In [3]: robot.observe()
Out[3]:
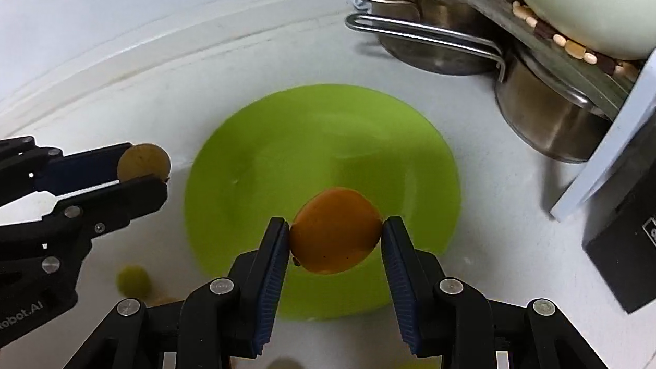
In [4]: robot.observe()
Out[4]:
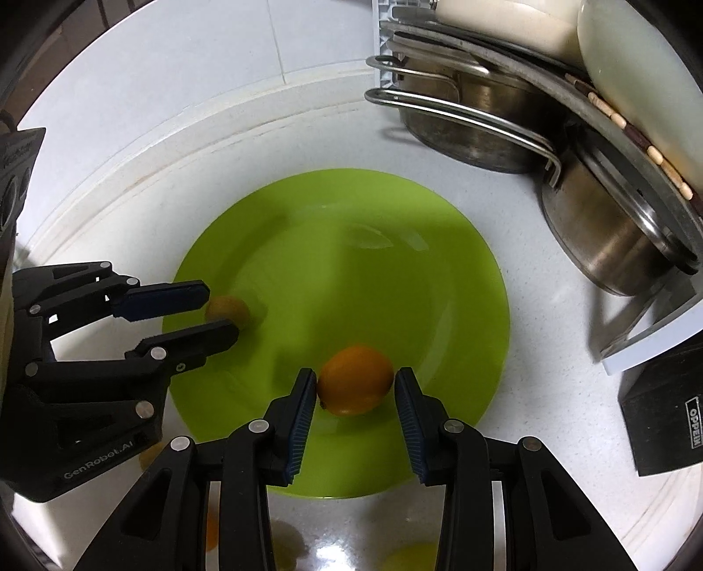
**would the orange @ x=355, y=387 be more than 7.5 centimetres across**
no

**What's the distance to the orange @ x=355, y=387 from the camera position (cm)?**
about 11.4 centimetres

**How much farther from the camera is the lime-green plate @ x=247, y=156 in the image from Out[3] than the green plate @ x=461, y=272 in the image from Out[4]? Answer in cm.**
12.4 centimetres

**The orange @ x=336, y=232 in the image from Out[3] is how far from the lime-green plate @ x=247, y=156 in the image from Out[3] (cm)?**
about 18.8 centimetres

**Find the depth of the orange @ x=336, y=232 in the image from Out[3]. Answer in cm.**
about 11.4 centimetres

